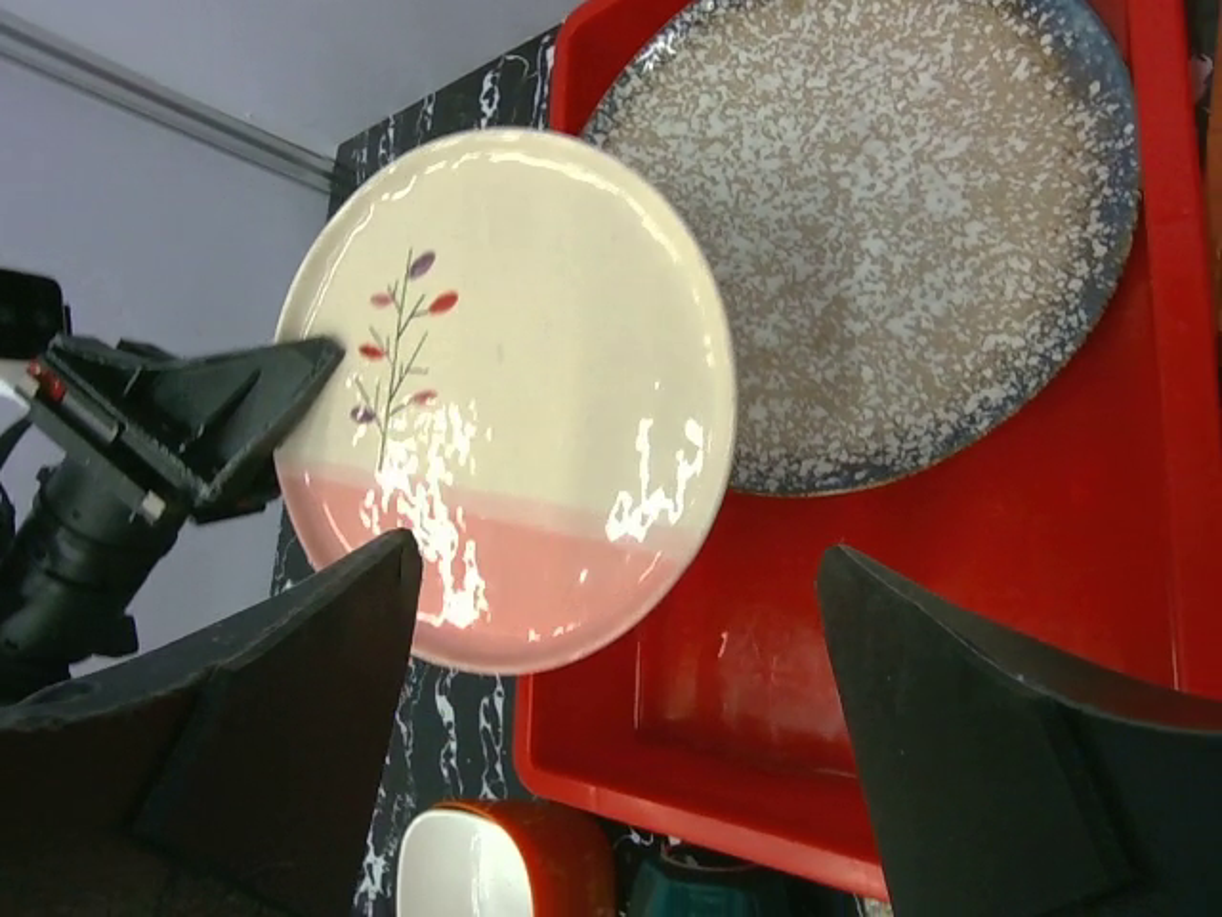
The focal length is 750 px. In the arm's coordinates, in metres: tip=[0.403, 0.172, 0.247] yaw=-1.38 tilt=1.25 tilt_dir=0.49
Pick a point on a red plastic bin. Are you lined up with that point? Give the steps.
Red plastic bin: pixel (1072, 526)
Where the gripper would land if lowered vertically: (976, 615)
Gap right in the image ≈ 0.041 m
Gap up in the image ≈ 0.033 m
Image right, in the arm's axes = (cos(yaw), sin(yaw)) = (cos(-1.38), sin(-1.38)) = (0.190, -0.982)
Image up, in the arm's axes = (-sin(yaw), cos(yaw)) = (0.982, 0.190)
Move = gap right · image right + gap up · image up = 0.041 · (0.190, -0.982) + 0.033 · (0.982, 0.190) = (0.040, -0.034) m
New position = tip + move = (0.403, 0.172) + (0.040, -0.034) = (0.443, 0.138) m
Distance to move = √(0.040² + (-0.034)²) = 0.052 m
Lined up (within 0.02 m)? 0.052 ≥ 0.02, so no
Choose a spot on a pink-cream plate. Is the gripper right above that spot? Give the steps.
Pink-cream plate: pixel (524, 409)
Where the gripper would land if lowered vertically: (976, 615)
Gap right in the image ≈ -0.107 m
Gap up in the image ≈ 0.077 m
Image right, in the arm's axes = (cos(yaw), sin(yaw)) = (cos(-1.38), sin(-1.38)) = (0.190, -0.982)
Image up, in the arm's axes = (-sin(yaw), cos(yaw)) = (0.982, 0.190)
Move = gap right · image right + gap up · image up = -0.107 · (0.190, -0.982) + 0.077 · (0.982, 0.190) = (0.055, 0.120) m
New position = tip + move = (0.403, 0.172) + (0.055, 0.120) = (0.458, 0.292) m
Distance to move = √(0.055² + 0.120²) = 0.132 m
Lined up (within 0.02 m)? 0.132 ≥ 0.02, so no
